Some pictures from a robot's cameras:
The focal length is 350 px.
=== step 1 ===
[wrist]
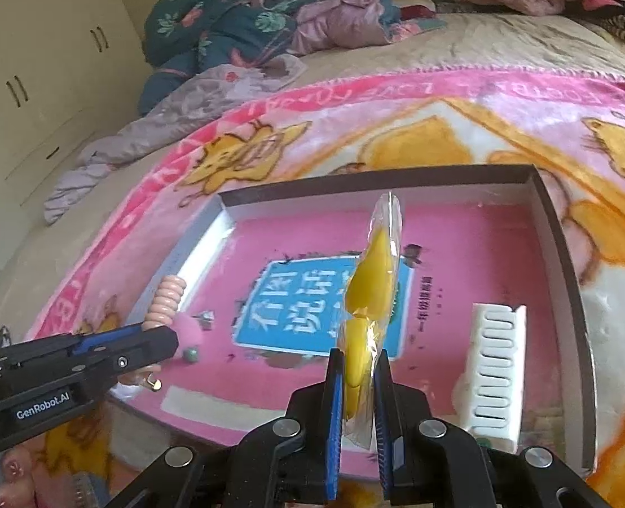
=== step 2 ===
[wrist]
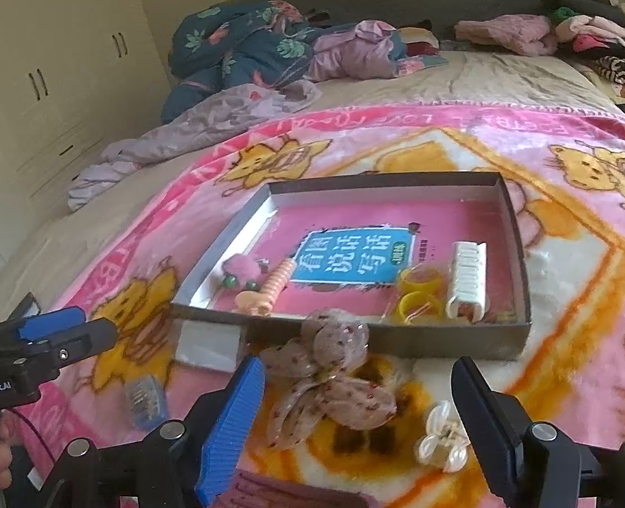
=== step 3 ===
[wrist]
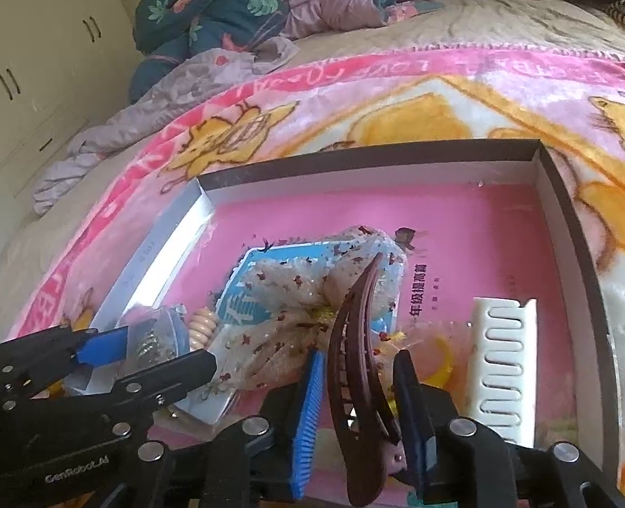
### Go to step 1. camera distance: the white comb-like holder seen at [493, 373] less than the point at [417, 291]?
yes

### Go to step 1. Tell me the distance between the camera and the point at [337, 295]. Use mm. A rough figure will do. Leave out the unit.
239

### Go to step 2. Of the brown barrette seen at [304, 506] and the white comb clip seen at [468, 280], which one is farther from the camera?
white comb clip

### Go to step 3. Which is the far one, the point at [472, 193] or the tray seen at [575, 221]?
point at [472, 193]

